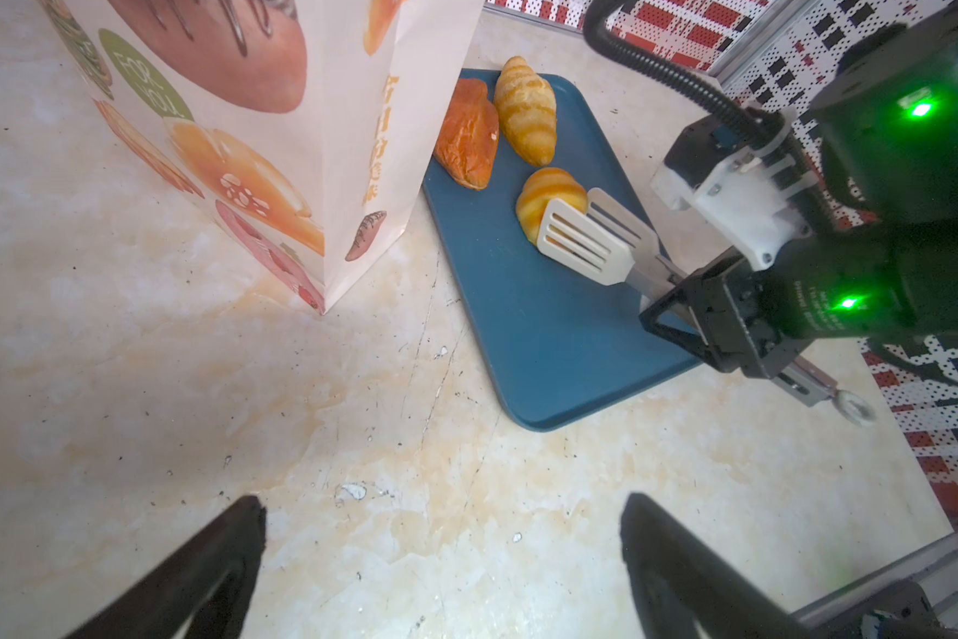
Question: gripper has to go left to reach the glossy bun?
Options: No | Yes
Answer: No

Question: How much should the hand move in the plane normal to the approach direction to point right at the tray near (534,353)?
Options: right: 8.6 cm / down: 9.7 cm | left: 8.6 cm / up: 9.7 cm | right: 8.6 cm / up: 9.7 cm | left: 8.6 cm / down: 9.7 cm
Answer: right: 8.6 cm / down: 9.7 cm

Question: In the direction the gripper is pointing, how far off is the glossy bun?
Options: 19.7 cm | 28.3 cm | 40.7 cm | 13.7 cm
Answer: 28.3 cm

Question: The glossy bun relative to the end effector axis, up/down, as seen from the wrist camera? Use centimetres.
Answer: up: 1.9 cm

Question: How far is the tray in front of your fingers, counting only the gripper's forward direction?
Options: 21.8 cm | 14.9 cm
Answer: 21.8 cm

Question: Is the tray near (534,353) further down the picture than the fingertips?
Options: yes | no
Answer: no

